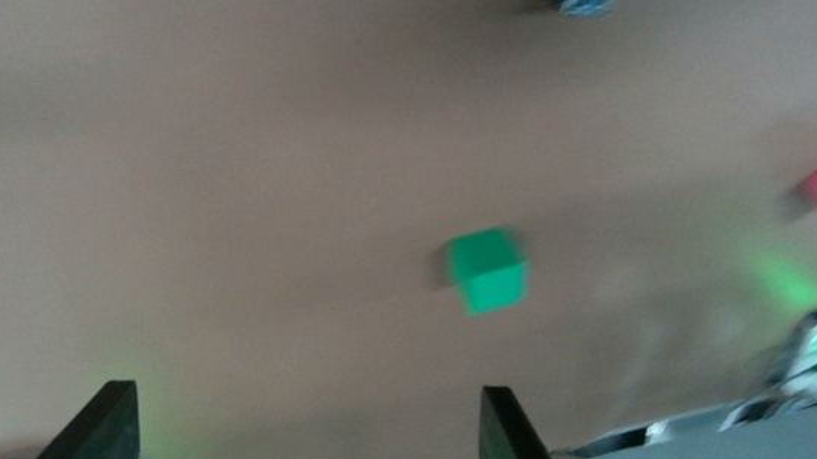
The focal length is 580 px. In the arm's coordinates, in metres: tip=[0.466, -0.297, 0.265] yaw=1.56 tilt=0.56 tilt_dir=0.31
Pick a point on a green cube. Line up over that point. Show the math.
Green cube: pixel (486, 263)
Going straight down, the gripper lands at: (244, 57)
Error right in the image ≈ 0.183 m
Error up in the image ≈ -0.196 m
Image right, in the arm's axes = (cos(yaw), sin(yaw)) = (cos(1.56), sin(1.56)) = (0.011, 1.000)
Image up, in the arm's axes = (-sin(yaw), cos(yaw)) = (-1.000, 0.011)
Move = error right · image right + error up · image up = 0.183 · (0.011, 1.000) + (-0.196) · (-1.000, 0.011) = (0.198, 0.181) m
Target = tip + move = (0.466, -0.297) + (0.198, 0.181) = (0.664, -0.116) m
Distance to move = √(0.198² + 0.181²) = 0.268 m
Lined up before the move (within 0.02 m)? 0.268 ≥ 0.02, so no
